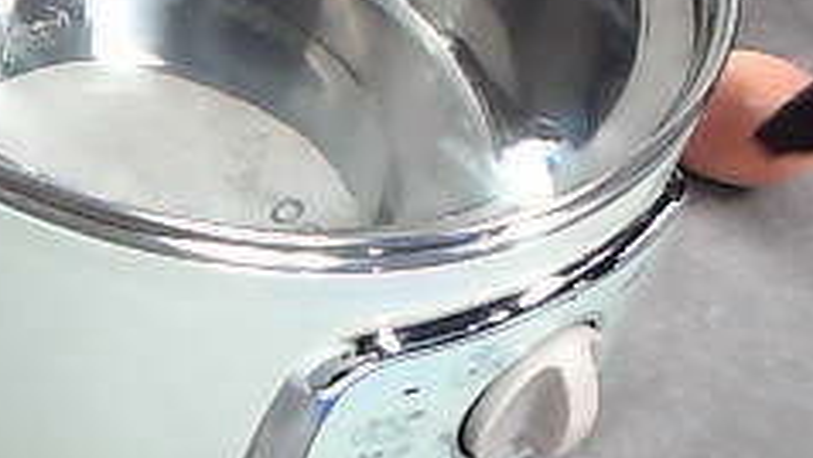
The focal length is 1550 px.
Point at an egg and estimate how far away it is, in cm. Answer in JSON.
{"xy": [746, 124], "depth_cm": 48.8}
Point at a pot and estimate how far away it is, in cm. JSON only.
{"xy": [165, 90], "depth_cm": 47.9}
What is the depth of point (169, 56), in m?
0.480
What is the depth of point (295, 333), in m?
0.301
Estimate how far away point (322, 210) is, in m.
0.461
